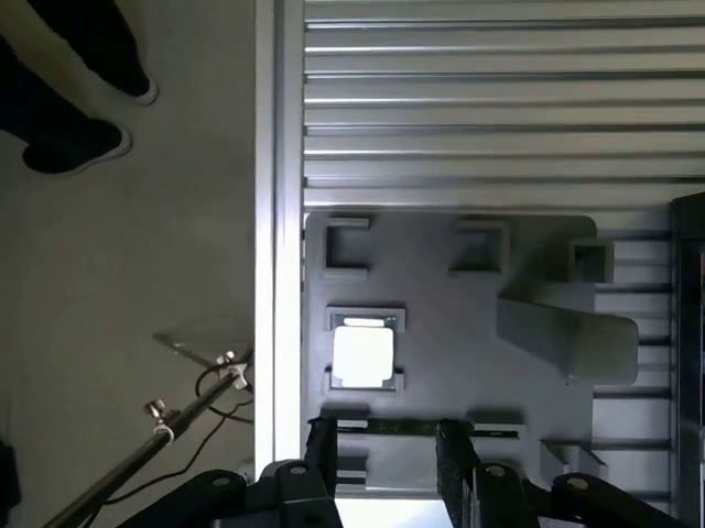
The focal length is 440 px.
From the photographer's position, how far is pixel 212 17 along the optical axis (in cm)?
119.4

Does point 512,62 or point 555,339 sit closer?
point 555,339

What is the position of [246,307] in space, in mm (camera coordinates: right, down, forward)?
(-290, 105, 1191)

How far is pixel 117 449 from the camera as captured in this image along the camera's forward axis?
47.97 inches

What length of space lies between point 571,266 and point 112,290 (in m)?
1.25

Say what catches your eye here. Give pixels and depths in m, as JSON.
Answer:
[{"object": "bright square", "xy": [361, 354], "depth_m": 0.312}, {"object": "tripod leg", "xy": [166, 422], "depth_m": 0.524}, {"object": "grey holder", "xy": [452, 330], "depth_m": 0.324}]

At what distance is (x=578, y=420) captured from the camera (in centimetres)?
32.3

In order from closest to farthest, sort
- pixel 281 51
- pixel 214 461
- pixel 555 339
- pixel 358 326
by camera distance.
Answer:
pixel 555 339, pixel 358 326, pixel 281 51, pixel 214 461

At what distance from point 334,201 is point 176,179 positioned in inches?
39.83

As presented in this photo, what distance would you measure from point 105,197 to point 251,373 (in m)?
0.76

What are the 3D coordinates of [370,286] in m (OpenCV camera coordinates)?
(0.014, 0.013, 0.326)

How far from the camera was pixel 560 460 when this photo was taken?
0.968 feet

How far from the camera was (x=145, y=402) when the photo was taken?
121.0 cm

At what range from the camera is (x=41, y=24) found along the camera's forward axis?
4.027 ft

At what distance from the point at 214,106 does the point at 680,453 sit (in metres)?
1.23

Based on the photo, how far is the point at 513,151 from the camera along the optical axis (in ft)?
1.08

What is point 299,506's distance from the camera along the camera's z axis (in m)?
0.09

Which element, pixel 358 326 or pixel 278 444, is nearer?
pixel 358 326
